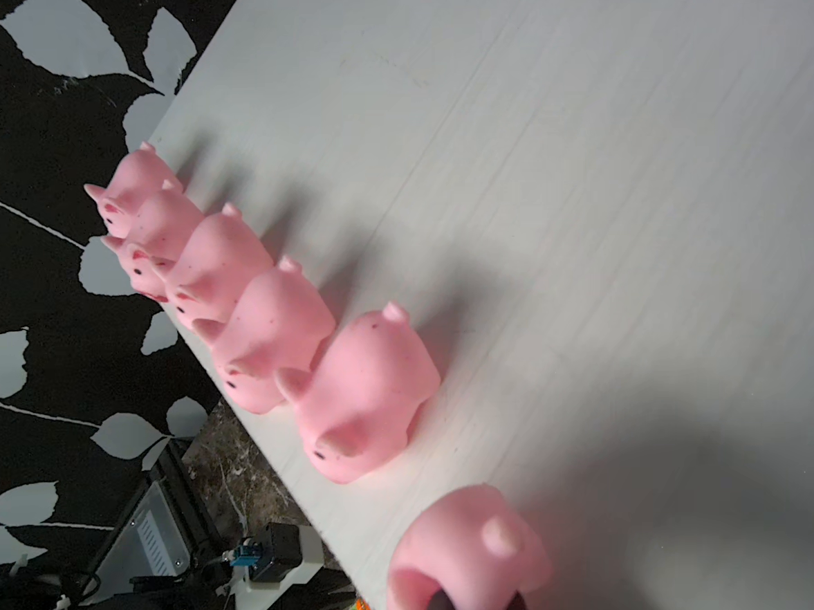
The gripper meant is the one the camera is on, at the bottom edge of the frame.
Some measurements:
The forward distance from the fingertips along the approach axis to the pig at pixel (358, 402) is 3.7 cm.
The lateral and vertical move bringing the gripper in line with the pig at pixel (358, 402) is 2.9 cm left and 2.1 cm up.
